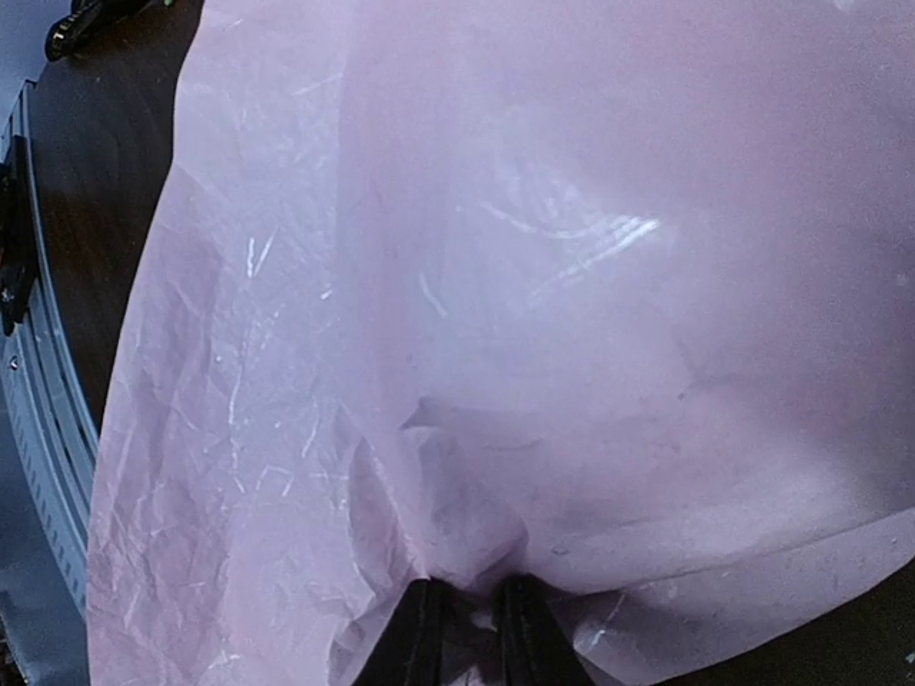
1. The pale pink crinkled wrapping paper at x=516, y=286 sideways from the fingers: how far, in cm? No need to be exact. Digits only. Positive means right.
1
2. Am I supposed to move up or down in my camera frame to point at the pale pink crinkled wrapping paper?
up
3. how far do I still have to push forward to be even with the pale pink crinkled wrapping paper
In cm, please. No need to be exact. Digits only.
3
